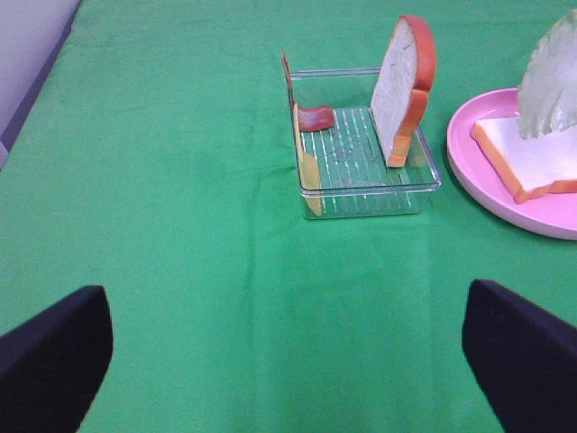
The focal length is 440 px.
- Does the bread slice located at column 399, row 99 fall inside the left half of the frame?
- no
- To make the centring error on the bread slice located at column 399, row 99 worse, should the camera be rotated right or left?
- left
